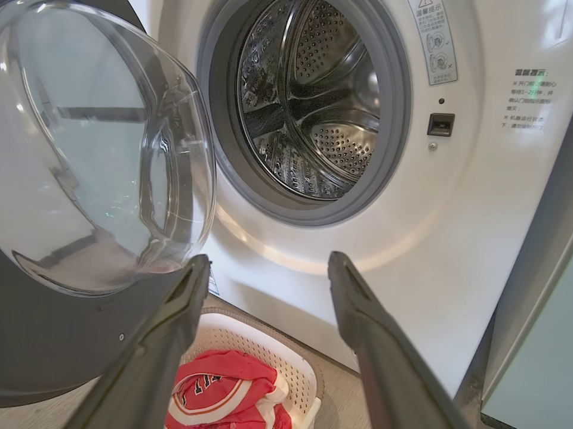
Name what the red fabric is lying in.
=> a white basket
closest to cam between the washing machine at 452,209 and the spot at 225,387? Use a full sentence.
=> Comparing the washing machine at 452,209 with the spot at 225,387, the nearer to the camera is the washing machine.
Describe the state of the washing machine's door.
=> The washing machine's door is wide open.
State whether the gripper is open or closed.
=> open
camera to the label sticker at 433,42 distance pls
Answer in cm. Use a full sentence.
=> The label sticker at 433,42 sits 27.6 cm from the camera.
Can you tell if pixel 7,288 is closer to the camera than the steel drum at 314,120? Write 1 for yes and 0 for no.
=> 1
